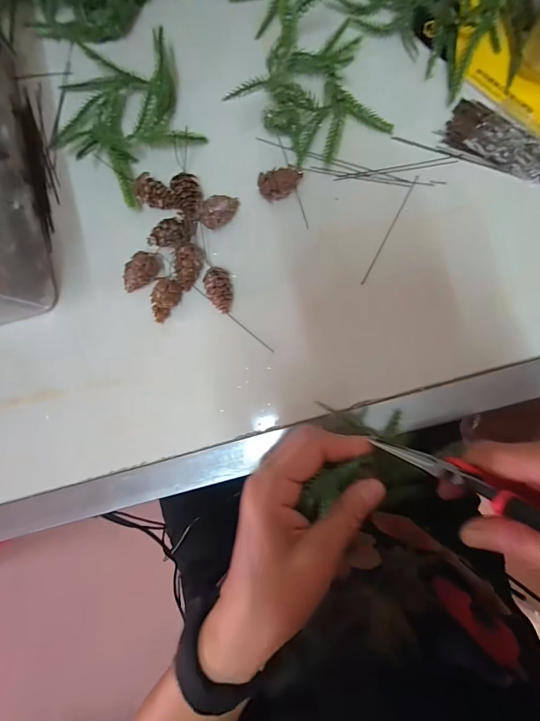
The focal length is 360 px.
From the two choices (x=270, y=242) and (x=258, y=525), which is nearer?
(x=258, y=525)

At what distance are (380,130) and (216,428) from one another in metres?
0.278

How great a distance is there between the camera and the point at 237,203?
298 millimetres

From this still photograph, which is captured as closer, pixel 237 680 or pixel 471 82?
pixel 237 680

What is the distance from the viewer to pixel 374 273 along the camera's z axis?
0.289m

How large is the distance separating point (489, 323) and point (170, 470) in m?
0.277

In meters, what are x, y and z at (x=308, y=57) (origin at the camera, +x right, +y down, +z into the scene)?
(0.031, -0.247, 0.293)

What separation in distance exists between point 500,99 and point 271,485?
13.67 inches

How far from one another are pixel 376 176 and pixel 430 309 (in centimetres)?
11.7

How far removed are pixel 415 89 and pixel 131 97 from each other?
24.2 cm

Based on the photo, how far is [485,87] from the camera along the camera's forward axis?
289 mm

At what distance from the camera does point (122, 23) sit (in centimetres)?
30.5

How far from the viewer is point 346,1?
301 millimetres

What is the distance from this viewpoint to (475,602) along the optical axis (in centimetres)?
29.7

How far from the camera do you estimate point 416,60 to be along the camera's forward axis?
294 millimetres

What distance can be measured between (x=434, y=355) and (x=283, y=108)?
224 mm

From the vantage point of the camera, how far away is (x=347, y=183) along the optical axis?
29.5 centimetres

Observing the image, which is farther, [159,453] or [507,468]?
[159,453]

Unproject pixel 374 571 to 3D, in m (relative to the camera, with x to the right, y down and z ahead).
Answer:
(0.094, 0.190, 0.323)

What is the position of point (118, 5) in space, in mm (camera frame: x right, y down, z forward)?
(-125, -293, 297)

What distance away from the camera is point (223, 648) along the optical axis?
0.195 meters
